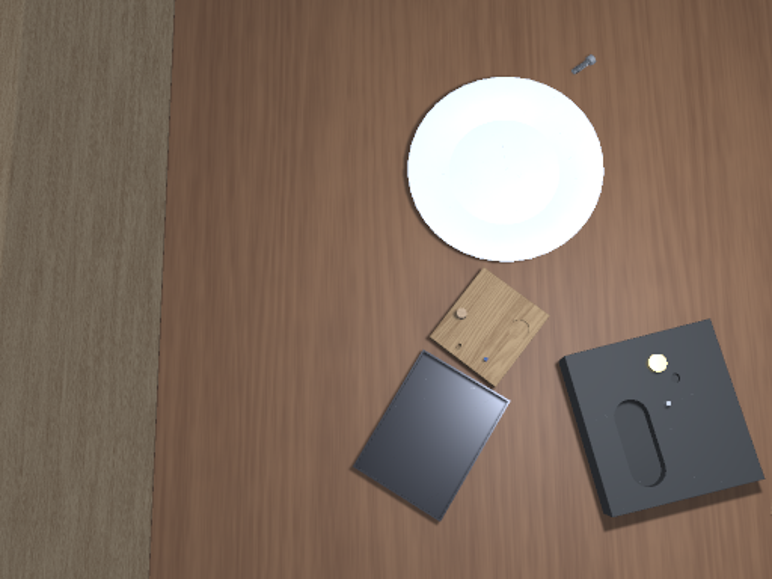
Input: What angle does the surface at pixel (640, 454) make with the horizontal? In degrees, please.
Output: 0
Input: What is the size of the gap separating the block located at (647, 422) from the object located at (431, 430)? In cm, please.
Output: 7
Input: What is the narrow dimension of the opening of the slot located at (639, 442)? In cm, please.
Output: 4
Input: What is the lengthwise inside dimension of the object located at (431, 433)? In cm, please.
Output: 16
